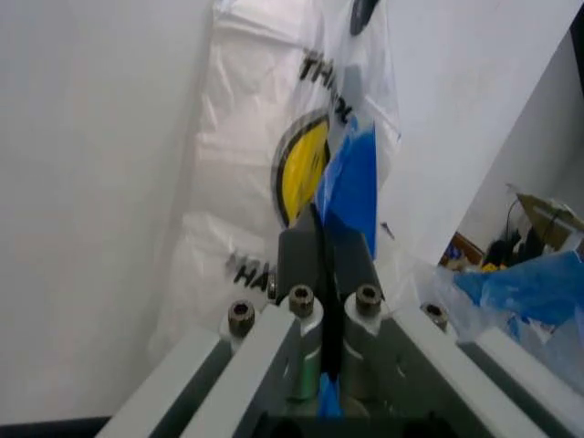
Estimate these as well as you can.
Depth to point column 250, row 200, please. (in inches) It's roughly 11.1 inches from the lens.
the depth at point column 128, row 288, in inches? That's 13.1 inches.
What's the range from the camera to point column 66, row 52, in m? The camera is 0.235 meters from point column 66, row 52.
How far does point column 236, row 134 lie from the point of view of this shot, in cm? That's 28.4 centimeters.
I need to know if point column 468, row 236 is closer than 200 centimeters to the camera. No
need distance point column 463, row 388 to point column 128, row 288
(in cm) I get 35.3 centimeters.
